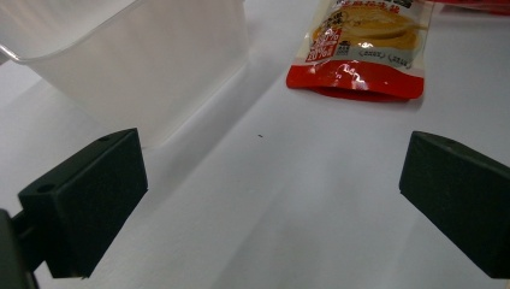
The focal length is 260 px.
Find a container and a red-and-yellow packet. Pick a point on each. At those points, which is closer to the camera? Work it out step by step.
Container: pixel (131, 54), depth ≈ 14.1 cm
Red-and-yellow packet: pixel (367, 51), depth ≈ 18.2 cm
Compare the depths: 14.1 < 18.2
Answer: container
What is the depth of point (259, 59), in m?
0.23
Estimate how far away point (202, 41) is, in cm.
17.7
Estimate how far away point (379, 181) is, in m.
0.15
